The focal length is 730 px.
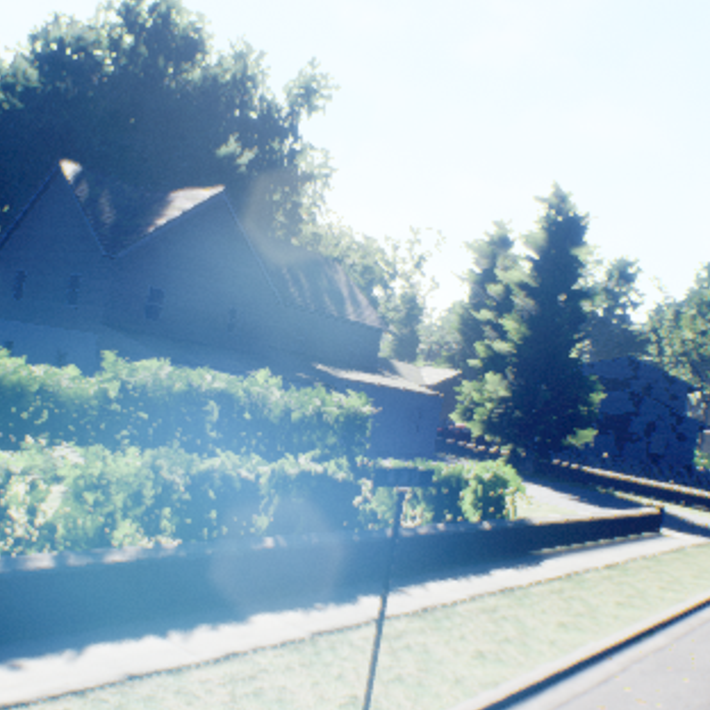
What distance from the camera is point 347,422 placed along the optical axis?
1410cm

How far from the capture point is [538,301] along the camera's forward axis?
4204 cm

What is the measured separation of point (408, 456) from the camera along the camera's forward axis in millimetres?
38531

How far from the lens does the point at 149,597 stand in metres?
8.34

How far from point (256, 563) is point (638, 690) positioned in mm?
5061

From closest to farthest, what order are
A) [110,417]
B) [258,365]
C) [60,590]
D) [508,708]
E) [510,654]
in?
[60,590] → [508,708] → [510,654] → [110,417] → [258,365]

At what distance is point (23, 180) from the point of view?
136 feet

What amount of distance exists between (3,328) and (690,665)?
33.4m

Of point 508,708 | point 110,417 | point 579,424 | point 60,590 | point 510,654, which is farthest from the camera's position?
point 579,424

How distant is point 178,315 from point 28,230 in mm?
9172

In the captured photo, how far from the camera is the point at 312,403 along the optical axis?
13.8 m

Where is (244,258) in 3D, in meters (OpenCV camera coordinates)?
(-5.67, -4.82, 36.15)

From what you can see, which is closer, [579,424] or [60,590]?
[60,590]

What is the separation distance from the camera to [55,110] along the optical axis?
44649 millimetres

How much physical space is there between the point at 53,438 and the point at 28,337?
1796 cm

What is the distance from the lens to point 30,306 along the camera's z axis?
33633 mm

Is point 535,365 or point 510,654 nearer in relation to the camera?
point 510,654

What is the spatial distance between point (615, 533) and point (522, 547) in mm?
6325

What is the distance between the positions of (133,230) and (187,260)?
2857mm

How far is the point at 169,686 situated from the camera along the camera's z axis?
21.6 feet

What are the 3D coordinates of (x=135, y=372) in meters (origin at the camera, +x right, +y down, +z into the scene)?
(-5.14, 0.40, 16.43)

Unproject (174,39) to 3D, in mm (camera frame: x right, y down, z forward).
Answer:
(-12789, -21939, 50030)
